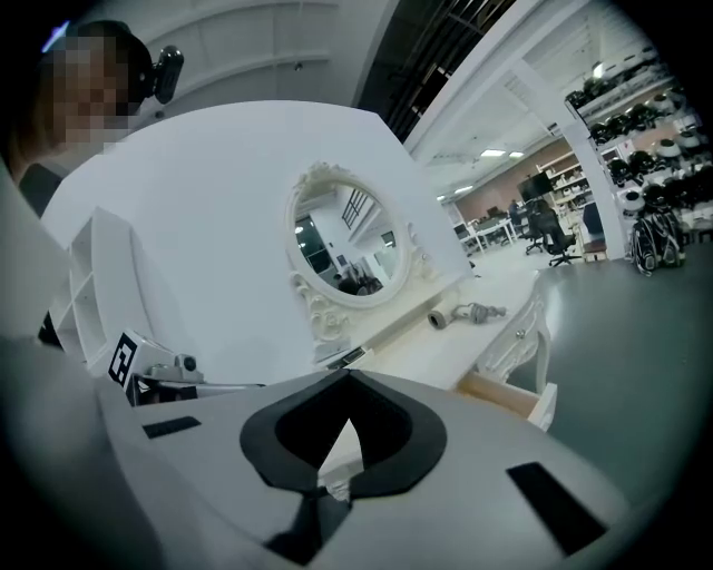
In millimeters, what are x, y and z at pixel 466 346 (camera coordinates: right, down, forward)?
(304, 166, 394)

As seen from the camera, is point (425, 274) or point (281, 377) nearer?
point (281, 377)

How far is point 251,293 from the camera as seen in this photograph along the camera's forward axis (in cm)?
61.2

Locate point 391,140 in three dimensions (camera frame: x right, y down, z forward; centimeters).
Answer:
(23.5, -91.9, 85.5)

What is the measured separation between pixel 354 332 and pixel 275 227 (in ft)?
1.79

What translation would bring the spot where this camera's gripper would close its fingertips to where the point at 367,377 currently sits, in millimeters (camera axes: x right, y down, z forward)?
(15, 4, -10)

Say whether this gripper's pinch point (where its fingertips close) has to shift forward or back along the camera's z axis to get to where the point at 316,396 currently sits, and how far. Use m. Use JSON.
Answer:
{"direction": "back", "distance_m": 0.028}

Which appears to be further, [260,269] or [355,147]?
[355,147]

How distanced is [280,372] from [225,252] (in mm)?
547

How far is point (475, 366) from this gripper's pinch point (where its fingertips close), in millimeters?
443

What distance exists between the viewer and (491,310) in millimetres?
401

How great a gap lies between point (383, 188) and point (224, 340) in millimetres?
1017

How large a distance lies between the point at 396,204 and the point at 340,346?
0.72 meters

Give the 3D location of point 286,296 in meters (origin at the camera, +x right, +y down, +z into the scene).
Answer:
(-0.272, 0.044, 0.648)

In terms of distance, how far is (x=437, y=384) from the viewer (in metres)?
0.33

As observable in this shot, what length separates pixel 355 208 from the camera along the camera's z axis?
0.79 metres

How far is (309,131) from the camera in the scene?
70.5 centimetres

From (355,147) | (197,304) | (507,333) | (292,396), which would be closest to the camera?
(292,396)

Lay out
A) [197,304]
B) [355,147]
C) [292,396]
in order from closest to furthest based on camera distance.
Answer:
[292,396] → [197,304] → [355,147]

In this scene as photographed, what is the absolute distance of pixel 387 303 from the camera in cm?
73.3

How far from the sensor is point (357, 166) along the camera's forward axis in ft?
2.49

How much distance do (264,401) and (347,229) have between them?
0.77m

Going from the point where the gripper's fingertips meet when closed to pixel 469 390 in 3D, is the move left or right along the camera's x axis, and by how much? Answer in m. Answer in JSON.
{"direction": "right", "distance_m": 0.336}

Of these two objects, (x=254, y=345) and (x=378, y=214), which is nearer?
(x=254, y=345)

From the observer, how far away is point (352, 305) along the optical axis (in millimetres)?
690

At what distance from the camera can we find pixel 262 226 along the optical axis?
63.2cm

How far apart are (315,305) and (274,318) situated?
17.6 cm
